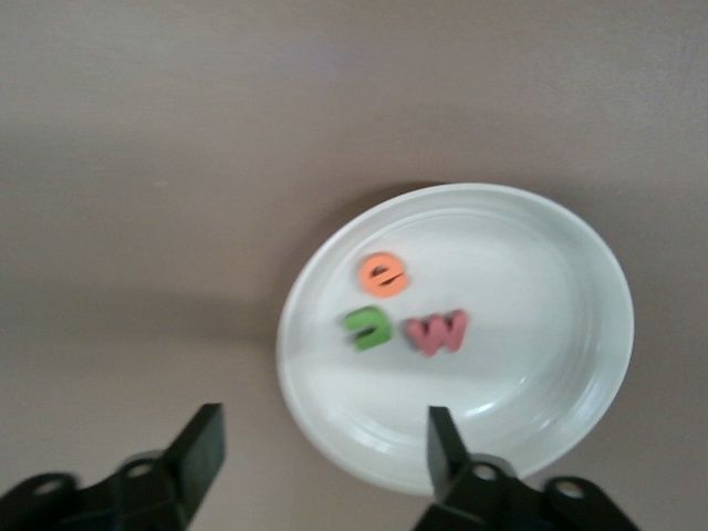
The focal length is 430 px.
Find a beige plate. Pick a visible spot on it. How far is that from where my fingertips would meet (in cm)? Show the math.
Where the fingertips would meet: at (328, 423), depth: about 16.4 cm
Beige plate: at (553, 431), depth: about 26.8 cm
Ahead = object depth - fingertip depth = 26.8 - 16.4 = 10.4 cm
Right of the fingertips: about 13.5 cm
Down from the fingertips: about 4.4 cm
Straight-line distance = sqrt(ahead^2 + right^2 + down^2) = sqrt(10.4^2 + 13.5^2 + 4.4^2) = 17.6 cm
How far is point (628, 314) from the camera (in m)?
0.234
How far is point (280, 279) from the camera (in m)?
0.253
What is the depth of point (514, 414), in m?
0.277
